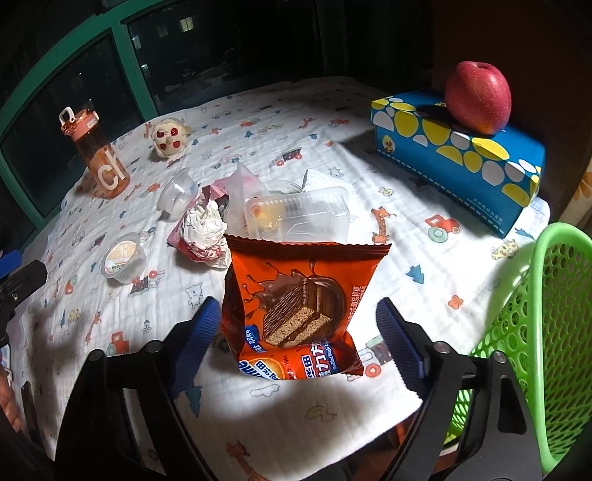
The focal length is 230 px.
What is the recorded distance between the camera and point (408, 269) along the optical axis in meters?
0.183

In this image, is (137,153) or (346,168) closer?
(346,168)

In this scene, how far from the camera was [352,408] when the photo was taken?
4.74 inches

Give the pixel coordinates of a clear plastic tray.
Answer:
[300, 214]

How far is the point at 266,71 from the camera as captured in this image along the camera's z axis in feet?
1.845

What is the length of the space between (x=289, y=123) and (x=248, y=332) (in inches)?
16.65

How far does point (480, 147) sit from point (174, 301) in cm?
34.0

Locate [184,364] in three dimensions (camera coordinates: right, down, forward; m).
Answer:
(-0.042, 0.046, 0.067)

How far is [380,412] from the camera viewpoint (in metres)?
0.113

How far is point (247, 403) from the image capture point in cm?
13.3

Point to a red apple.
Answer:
[477, 97]

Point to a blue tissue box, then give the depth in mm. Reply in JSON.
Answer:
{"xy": [463, 158], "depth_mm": 177}

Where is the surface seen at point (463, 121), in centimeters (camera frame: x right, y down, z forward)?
(17.1, -12.2, 16.6)

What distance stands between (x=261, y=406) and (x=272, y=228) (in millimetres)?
152

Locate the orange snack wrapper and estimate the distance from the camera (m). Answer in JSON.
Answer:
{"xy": [296, 296], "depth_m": 0.091}

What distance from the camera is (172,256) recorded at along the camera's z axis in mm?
241

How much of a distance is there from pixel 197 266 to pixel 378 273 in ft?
0.593

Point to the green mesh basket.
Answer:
(537, 315)

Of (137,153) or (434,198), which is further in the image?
(137,153)

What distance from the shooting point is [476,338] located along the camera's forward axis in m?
0.125

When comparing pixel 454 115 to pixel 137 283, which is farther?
pixel 137 283

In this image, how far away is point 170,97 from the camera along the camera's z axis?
0.487m
